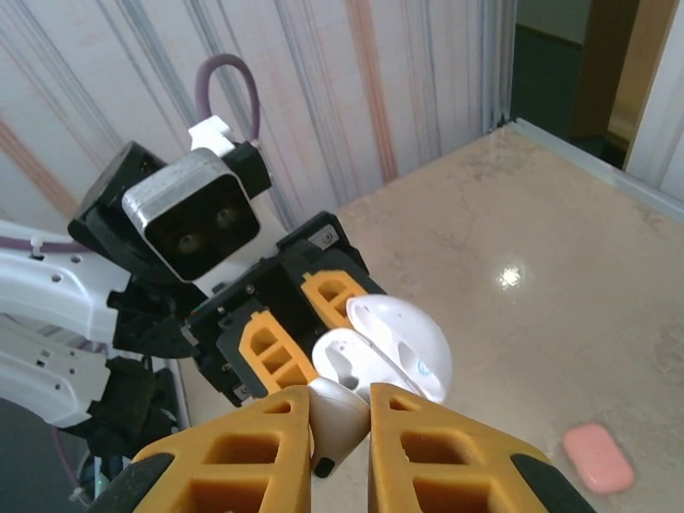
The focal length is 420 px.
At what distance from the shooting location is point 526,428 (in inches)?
17.53

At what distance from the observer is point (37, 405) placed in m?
0.385

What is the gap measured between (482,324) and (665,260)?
0.828 ft

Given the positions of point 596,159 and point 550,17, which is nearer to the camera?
point 596,159

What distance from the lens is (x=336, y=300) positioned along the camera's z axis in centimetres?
18.0

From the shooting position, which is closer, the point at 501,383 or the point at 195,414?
the point at 501,383

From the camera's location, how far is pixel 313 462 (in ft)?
0.277

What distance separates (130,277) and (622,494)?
0.471m

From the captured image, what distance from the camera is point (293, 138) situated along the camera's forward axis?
2.344ft

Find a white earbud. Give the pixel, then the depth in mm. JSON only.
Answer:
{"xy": [342, 419], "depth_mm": 86}

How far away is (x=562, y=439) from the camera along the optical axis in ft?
1.379

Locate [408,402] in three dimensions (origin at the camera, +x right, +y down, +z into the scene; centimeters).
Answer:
(1.3, 2.9, 8.3)

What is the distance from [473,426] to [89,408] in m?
0.444

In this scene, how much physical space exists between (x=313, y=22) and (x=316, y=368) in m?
0.606

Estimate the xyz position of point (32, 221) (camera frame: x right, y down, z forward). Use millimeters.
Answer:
(-466, -50, 620)

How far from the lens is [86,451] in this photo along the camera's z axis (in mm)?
551

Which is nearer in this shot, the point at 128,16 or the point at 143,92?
the point at 128,16

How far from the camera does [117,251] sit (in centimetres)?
22.6
